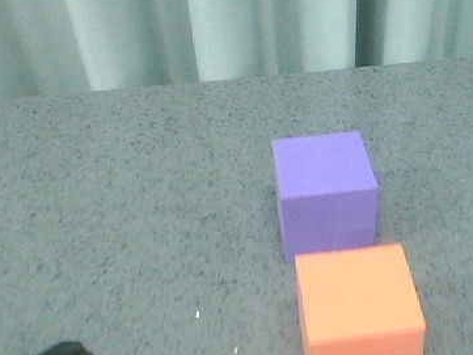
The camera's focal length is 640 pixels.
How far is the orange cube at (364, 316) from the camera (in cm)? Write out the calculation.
Actual size ≈ 6.1 cm
Edges: (300, 323), (421, 310)
Apparent size = √((421 - 300)² + (323 - 310)²) = 122 px
Distance from the camera = focal length · actual size / apparent size = 640 · 6.1 / 122 = 32.0 cm
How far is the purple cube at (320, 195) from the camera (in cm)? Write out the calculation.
Actual size ≈ 6.2 cm
Edges: (277, 200), (378, 190)
Apparent size = √((378 - 277)² + (200 - 190)²) = 101 px
Distance from the camera = focal length · actual size / apparent size = 640 · 6.2 / 101 = 39.3 cm
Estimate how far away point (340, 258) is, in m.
0.35
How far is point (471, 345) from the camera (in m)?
0.38
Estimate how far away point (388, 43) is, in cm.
61.1
